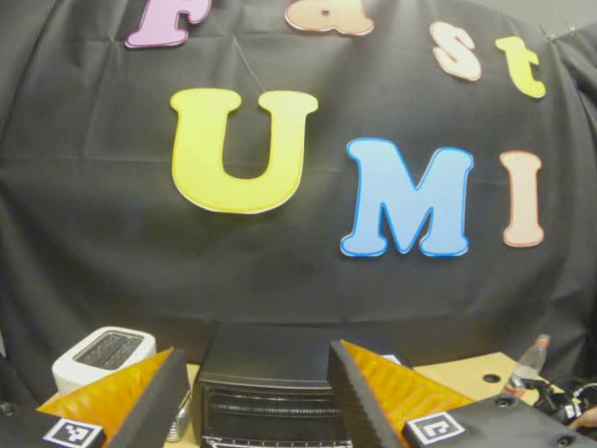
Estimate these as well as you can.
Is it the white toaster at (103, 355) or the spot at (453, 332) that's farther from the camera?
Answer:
The spot at (453, 332).
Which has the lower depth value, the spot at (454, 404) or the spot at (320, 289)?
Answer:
I'd say the spot at (454, 404).
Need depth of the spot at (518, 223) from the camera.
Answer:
I'd estimate 78.4 cm.
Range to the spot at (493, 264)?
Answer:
78.3 cm or so.
